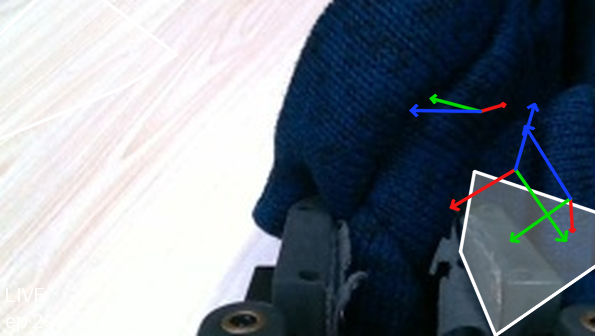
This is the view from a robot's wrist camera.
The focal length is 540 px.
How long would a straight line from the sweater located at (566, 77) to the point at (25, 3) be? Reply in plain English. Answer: Somewhere around 375 mm.
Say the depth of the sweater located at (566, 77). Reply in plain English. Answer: Roughly 103 mm from the viewpoint.
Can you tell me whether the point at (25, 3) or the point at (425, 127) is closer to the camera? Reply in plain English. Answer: The point at (425, 127) is closer.
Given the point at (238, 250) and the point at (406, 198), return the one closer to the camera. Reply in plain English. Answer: The point at (406, 198) sits closer.
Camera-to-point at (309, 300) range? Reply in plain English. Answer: It's roughly 69 mm from the lens.
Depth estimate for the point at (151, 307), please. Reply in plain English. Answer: 244 mm from the camera.
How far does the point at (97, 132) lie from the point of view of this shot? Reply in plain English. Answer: Roughly 308 mm from the viewpoint.
